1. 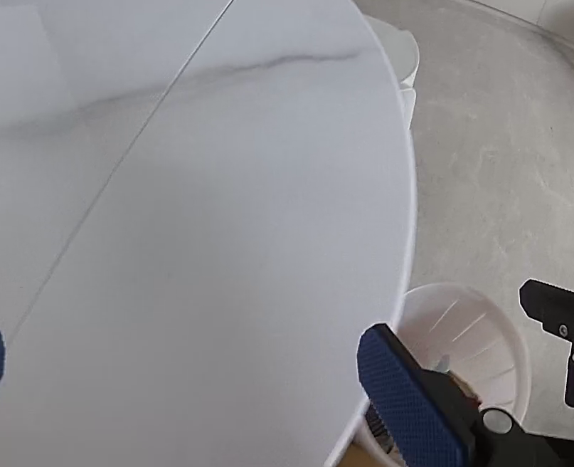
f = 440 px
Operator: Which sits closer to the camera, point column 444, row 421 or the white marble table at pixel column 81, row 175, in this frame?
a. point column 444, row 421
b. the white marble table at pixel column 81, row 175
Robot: a. point column 444, row 421
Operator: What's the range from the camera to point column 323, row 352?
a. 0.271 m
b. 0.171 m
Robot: a. 0.271 m
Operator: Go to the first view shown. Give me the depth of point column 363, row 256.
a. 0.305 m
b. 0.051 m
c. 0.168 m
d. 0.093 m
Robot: a. 0.305 m
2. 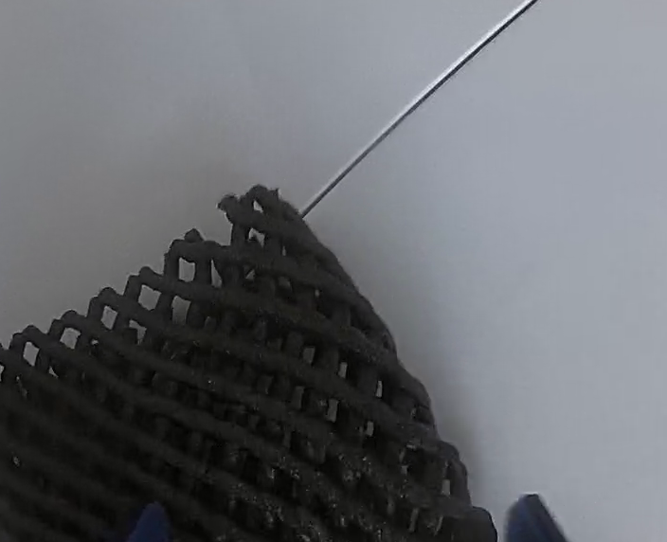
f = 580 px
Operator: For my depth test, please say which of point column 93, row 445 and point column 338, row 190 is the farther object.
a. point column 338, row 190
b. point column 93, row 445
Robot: a. point column 338, row 190
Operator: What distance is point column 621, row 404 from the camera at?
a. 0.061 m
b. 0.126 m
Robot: b. 0.126 m
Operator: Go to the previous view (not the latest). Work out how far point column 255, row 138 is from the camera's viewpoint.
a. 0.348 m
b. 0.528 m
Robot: a. 0.348 m
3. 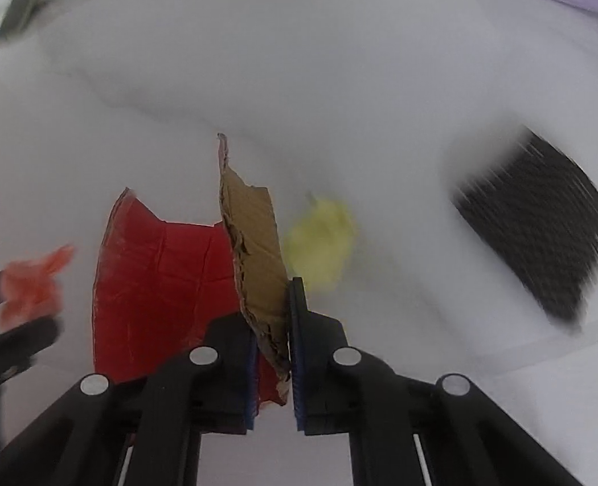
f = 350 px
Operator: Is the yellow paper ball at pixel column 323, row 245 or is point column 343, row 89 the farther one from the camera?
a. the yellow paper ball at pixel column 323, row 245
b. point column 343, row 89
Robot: b. point column 343, row 89
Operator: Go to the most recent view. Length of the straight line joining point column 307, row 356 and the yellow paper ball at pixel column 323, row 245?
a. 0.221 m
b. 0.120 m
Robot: b. 0.120 m
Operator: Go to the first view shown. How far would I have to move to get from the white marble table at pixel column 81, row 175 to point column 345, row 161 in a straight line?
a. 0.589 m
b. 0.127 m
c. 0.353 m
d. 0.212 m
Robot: d. 0.212 m
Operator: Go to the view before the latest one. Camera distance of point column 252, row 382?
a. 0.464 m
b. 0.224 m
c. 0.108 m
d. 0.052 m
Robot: c. 0.108 m
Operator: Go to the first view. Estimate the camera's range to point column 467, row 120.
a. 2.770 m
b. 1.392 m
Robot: b. 1.392 m
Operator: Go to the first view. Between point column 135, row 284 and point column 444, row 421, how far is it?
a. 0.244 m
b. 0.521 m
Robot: a. 0.244 m
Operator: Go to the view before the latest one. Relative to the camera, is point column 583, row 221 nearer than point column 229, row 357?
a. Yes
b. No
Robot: b. No
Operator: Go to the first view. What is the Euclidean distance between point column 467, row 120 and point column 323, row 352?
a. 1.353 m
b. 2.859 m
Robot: a. 1.353 m
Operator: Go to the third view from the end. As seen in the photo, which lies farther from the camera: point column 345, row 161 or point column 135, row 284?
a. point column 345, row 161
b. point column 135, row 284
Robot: a. point column 345, row 161
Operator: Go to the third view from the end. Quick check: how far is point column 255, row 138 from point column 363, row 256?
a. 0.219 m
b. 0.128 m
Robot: b. 0.128 m
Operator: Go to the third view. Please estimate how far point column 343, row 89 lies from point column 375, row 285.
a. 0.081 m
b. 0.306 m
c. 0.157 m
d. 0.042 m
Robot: c. 0.157 m
